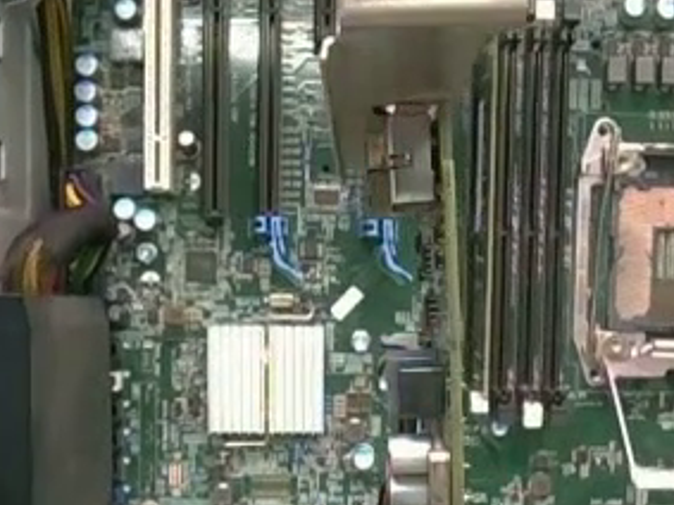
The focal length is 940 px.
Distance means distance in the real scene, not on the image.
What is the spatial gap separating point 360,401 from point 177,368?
72 millimetres

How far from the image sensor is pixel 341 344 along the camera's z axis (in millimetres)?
362

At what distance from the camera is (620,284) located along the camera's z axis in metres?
0.364

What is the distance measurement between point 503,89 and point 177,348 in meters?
0.159

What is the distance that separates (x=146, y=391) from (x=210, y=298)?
0.044 meters

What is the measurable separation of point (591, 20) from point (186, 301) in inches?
7.42

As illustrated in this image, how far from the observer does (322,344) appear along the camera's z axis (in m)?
0.357

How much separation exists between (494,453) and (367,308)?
7.6 cm

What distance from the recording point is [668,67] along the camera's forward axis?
36.5 centimetres

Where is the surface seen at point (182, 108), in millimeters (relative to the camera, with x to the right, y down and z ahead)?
(-58, -53, 365)

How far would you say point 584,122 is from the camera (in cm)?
36.9

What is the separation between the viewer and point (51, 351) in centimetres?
26.4

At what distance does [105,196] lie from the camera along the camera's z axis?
1.178ft

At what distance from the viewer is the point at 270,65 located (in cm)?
36.5

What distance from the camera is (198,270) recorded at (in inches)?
14.24

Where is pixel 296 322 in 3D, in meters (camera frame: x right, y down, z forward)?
(-0.015, 0.028, 0.361)

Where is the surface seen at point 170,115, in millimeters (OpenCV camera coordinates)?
(-61, -49, 353)

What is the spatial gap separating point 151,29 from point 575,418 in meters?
0.216
